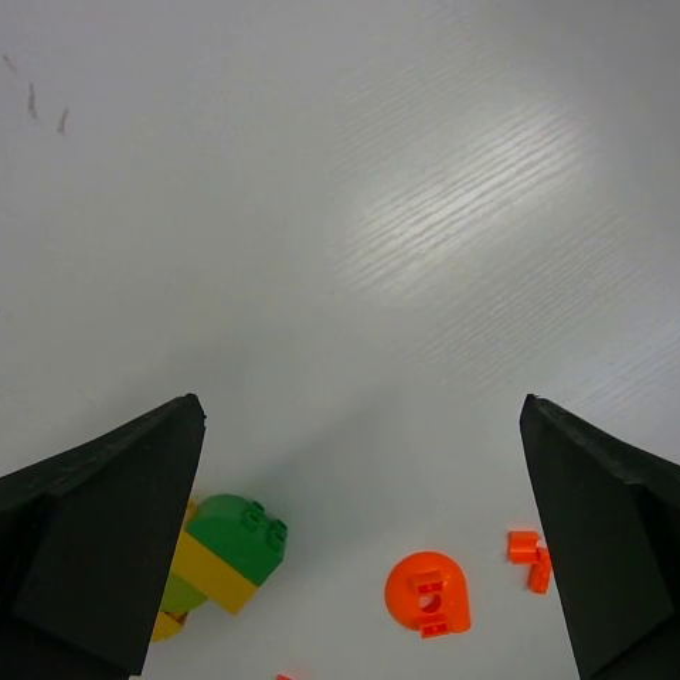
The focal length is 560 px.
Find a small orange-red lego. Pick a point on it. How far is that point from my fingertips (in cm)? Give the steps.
Where the fingertips would meet: pixel (359, 410), depth: about 14.9 cm
Small orange-red lego: pixel (425, 587), depth: about 30.7 cm
Forward = object depth - fingertip depth = 30.7 - 14.9 = 15.8 cm
Right of the fingertips: about 2.9 cm
Down from the fingertips: about 11.8 cm
Straight-line distance = sqrt(forward^2 + right^2 + down^2) = sqrt(15.8^2 + 2.9^2 + 11.8^2) = 19.9 cm
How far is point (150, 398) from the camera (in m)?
0.291
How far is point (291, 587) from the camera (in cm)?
30.8
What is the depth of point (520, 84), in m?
0.301
